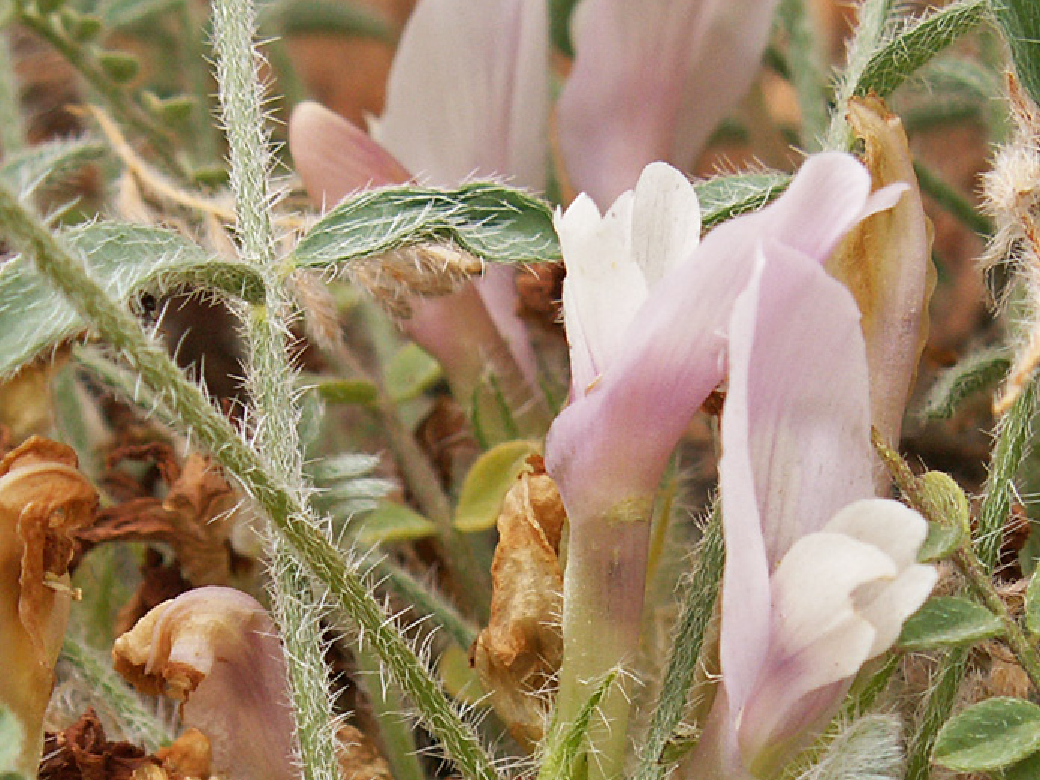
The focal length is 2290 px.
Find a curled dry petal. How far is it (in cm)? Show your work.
Position in the image: (888, 268)
Edges: (879, 101), (897, 445)
Span in pixels = sqrt((897 - 879)^2 + (445 - 101)^2) = 344 px
Actual span ≈ 1.5 cm
Distance = focal length * actual span / span in pixels = 2290 * 1.5 / 344 = 10.0 cm
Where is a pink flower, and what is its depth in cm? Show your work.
Position in the image: (805, 512)
Edges: (796, 252), (801, 741)
Span in pixels = sqrt((801 - 796)^2 + (741 - 252)^2) = 489 px
Actual span ≈ 1.9 cm
Distance = focal length * actual span / span in pixels = 2290 * 1.9 / 489 = 8.9 cm
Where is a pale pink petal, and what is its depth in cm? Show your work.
Position in the image: (687, 342)
Edges: (561, 494), (843, 153)
Span in pixels = sqrt((843 - 561)^2 + (494 - 153)^2) = 442 px
Actual span ≈ 1.7 cm
Distance = focal length * actual span / span in pixels = 2290 * 1.7 / 442 = 8.8 cm
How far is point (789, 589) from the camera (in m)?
0.088
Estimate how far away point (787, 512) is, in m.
0.091
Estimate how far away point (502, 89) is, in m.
0.116
